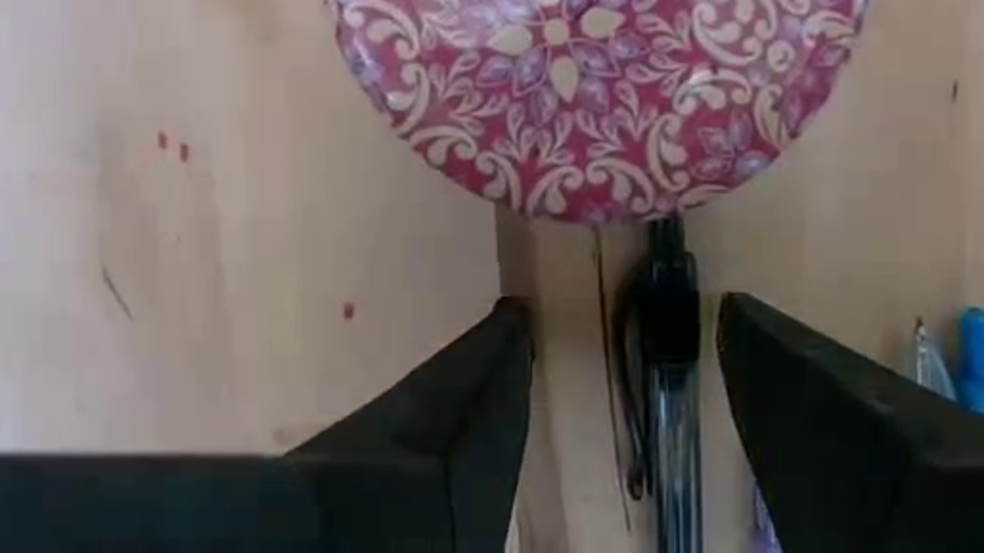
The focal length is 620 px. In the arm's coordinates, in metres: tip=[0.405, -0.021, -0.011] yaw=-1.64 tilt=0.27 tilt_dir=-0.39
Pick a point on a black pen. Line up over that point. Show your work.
Black pen: pixel (663, 351)
Where the gripper would land: (625, 316)
Offset right in the picture ≈ 0.005 m
Offset up in the picture ≈ -0.005 m
Picture right, in the arm's axes = (cos(yaw), sin(yaw)) = (cos(-1.64), sin(-1.64)) = (-0.069, -0.998)
Picture up, in the arm's axes = (-sin(yaw), cos(yaw)) = (0.998, -0.069)
Move = offset right × picture right + offset up × picture up = 0.005 × (-0.069, -0.998) + (-0.005) × (0.998, -0.069) = (-0.005, -0.005) m
Goal = tip + move = (0.405, -0.021) + (-0.005, -0.005) = (0.400, -0.026) m
Length of the move = √((-0.005)² + (-0.005)²) = 0.007 m
Lined up before moving (within 0.02 m)? 0.007 < 0.02, so yes
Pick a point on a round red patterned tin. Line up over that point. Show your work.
Round red patterned tin: pixel (592, 18)
Where the gripper would land: (625, 316)
Offset right in the picture ≈ -0.012 m
Offset up in the picture ≈ 0.041 m
Picture right, in the arm's axes = (cos(yaw), sin(yaw)) = (cos(-1.64), sin(-1.64)) = (-0.069, -0.998)
Picture up, in the arm's axes = (-sin(yaw), cos(yaw)) = (0.998, -0.069)
Move = offset right × picture right + offset up × picture up = -0.012 × (-0.069, -0.998) + 0.041 × (0.998, -0.069) = (0.042, 0.009) m
Goal = tip + move = (0.405, -0.021) + (0.042, 0.009) = (0.447, -0.012) m
Length of the move = √(0.042² + 0.009²) = 0.043 m
Lined up before moving (within 0.02 m)? 0.043 ≥ 0.02, so no
